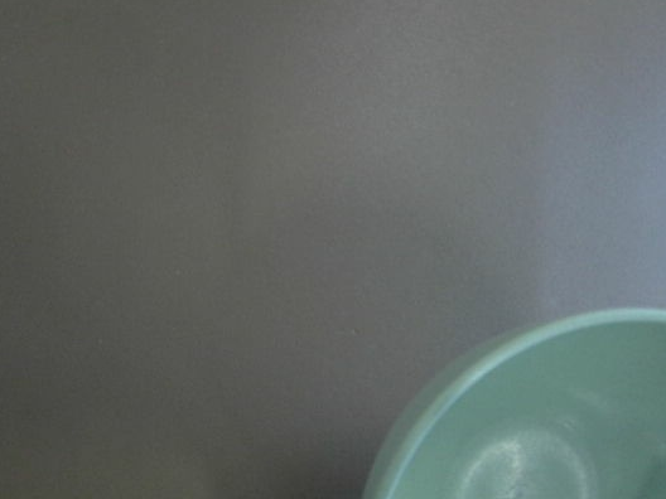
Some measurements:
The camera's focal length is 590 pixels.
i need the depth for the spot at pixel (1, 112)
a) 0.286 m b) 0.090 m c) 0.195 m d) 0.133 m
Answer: c
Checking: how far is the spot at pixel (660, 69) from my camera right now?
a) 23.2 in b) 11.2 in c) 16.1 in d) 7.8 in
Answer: b
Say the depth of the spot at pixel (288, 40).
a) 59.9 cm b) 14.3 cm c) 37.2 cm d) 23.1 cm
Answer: d
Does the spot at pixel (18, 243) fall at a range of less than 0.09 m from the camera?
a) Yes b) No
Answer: b
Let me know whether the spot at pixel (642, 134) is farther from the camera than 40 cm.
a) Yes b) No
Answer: b
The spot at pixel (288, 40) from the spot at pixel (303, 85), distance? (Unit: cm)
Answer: 1.9 cm
